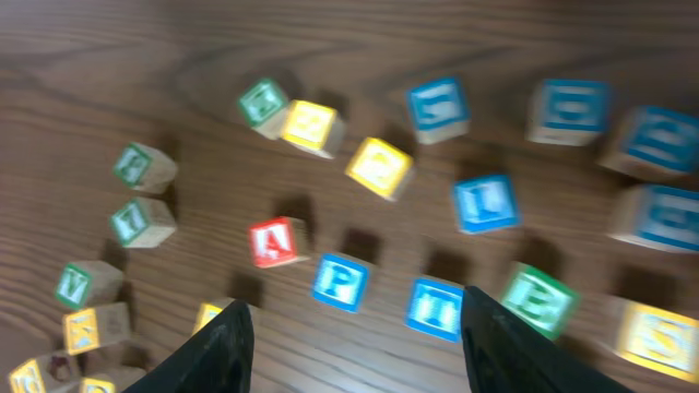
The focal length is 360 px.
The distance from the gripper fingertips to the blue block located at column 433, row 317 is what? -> 5.1 inches
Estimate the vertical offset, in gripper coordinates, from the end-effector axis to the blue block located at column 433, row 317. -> down 3.2 inches
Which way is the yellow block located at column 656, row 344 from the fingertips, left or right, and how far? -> right 6.2 inches
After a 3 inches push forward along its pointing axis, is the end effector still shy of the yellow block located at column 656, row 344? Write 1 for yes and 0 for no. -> 0
